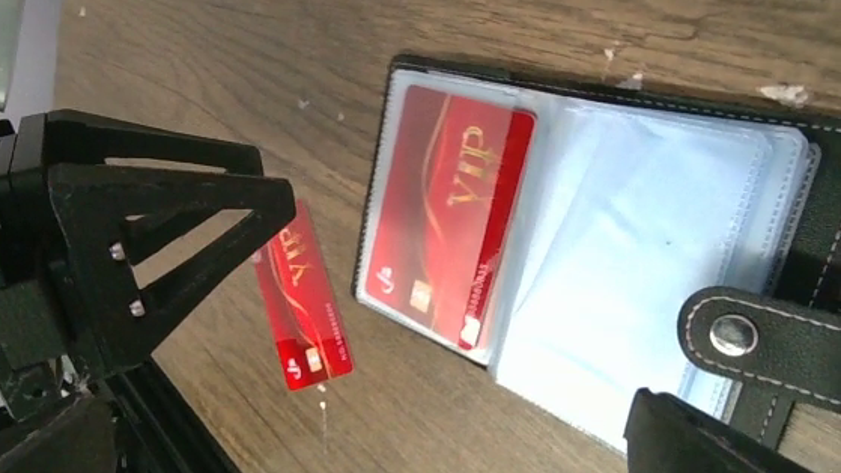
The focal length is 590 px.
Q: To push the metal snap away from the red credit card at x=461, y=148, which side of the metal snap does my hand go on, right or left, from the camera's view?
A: Left.
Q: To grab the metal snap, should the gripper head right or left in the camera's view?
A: Right.
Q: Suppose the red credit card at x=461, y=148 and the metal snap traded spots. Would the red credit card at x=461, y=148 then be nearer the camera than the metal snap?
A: Yes.
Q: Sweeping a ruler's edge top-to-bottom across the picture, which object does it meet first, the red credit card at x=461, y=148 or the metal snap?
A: The red credit card.
